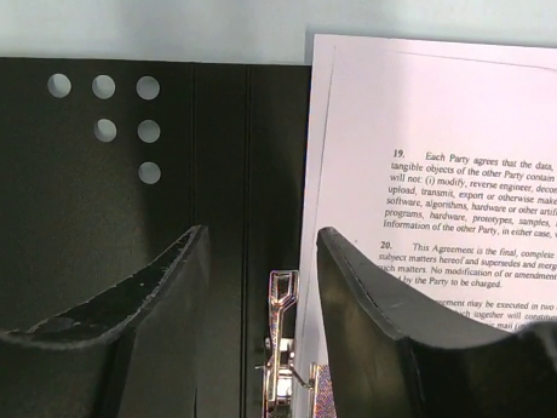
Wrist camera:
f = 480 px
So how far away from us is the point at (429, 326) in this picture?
7.5 cm
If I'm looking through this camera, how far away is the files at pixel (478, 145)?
17.7 cm
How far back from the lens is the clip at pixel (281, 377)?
18.4 cm
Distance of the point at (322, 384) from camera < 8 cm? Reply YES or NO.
NO
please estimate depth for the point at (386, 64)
16.8 cm
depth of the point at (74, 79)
16.1 cm
